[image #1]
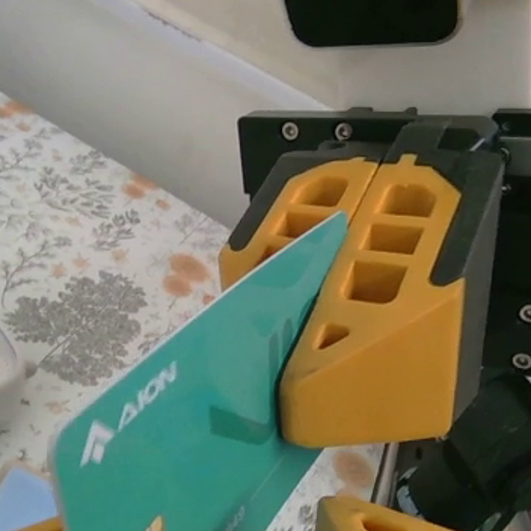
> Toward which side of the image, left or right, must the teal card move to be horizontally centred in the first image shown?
Right.
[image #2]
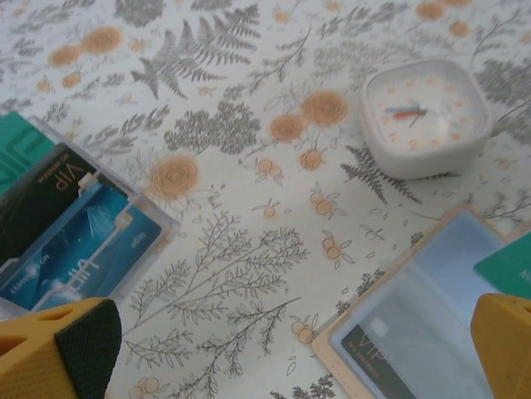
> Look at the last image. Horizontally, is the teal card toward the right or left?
Left.
